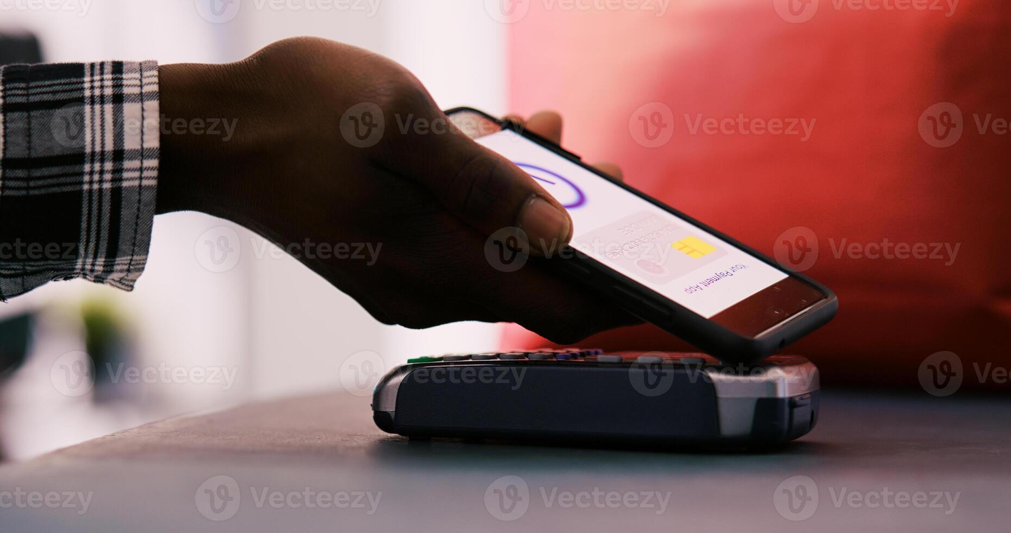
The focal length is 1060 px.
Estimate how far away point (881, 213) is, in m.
0.534
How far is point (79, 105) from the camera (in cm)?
39.9
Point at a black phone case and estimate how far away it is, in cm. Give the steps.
Location: (667, 308)
Opposite edges: (448, 113), (781, 347)
Size in pixels = √((781 − 448)² + (347 − 113)²) = 407 px
Actual size ≈ 14.0 cm
Distance from the camera = focal length × actual size ÷ size in pixels = 1060 × 14.0 ÷ 407 = 36.5 cm
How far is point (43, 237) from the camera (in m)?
0.404
